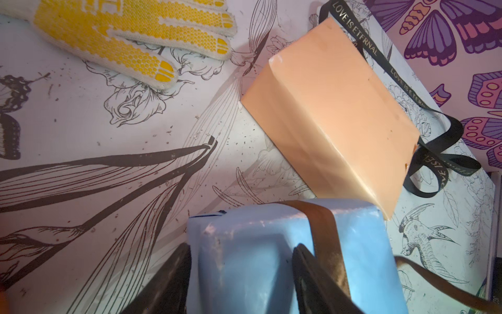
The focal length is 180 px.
In which lateral direction, left or right, does the bare peach box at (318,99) sit relative to the gripper? Answer: right
Report the depth value at the bare peach box. Answer: 15.6 centimeters
Tell me which way, left or right, the TCP should go for the black lettered ribbon. Answer: right
Project the fingertip-to-black lettered ribbon vector onto the approach axis: how long is it? Answer: 19.6 centimeters
